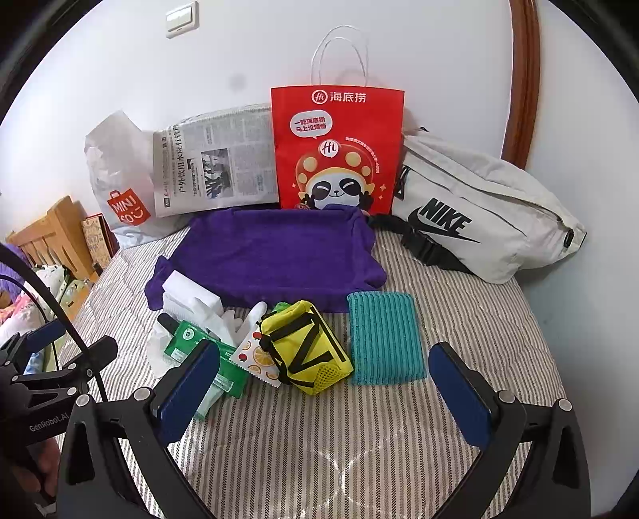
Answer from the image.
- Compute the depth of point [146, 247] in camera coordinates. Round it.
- 46 centimetres
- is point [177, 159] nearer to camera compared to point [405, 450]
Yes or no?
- no
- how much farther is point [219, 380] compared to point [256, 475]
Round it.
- 6 centimetres
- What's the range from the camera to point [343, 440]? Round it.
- 21 centimetres
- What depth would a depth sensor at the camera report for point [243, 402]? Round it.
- 24 centimetres
